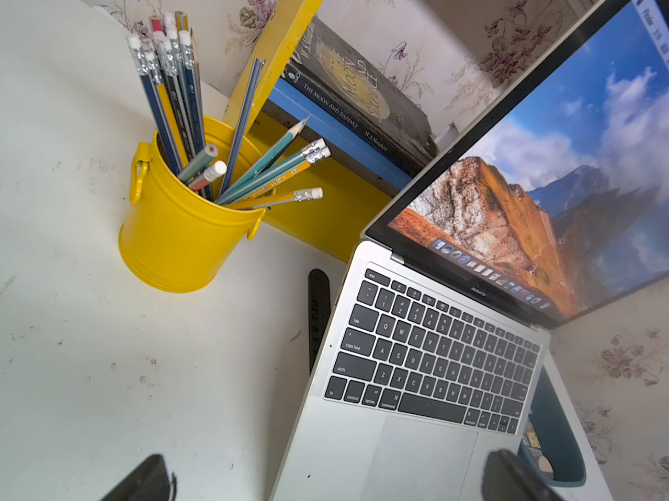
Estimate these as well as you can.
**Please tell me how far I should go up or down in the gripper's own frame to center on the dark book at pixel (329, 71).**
You'd move 0.095 meters up.

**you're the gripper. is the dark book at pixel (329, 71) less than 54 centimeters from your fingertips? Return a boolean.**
true

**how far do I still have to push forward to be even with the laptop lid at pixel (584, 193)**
Close to 0.209 meters.

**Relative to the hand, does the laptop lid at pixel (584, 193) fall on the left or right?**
Pretty sure it's right.

